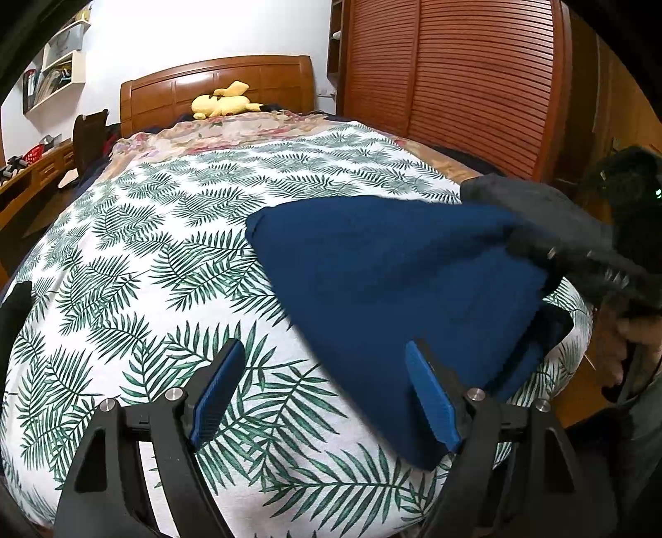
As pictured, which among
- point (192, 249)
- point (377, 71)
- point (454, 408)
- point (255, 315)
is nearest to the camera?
point (454, 408)

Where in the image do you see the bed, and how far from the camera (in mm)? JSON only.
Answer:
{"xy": [165, 248], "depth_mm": 334}

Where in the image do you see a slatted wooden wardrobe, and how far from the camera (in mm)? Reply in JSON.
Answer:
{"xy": [455, 83], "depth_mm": 649}

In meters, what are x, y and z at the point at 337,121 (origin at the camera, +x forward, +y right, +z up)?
(1.136, 0.063, 0.811)

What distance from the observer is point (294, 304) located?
24.1 cm

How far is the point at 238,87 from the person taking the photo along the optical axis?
1225mm

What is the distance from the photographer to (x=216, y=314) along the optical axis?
242 millimetres

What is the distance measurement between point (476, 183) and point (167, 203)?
2.085 feet

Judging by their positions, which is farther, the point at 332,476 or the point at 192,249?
the point at 192,249

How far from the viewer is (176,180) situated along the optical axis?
0.562 metres

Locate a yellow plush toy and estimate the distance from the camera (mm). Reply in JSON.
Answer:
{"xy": [223, 103], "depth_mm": 1205}

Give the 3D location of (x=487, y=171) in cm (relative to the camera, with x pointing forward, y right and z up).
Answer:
(60.6, 48.6, 32.2)

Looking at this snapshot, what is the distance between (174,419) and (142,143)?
1544mm

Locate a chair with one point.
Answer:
(89, 137)

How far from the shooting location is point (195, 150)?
0.851 m

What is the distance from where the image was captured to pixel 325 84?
1.600 m

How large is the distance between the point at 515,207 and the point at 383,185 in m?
0.291

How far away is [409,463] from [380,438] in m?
0.030

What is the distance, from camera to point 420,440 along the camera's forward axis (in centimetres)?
13.6

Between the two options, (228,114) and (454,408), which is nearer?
(454,408)

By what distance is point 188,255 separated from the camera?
0.318 metres

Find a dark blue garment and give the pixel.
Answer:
(393, 269)
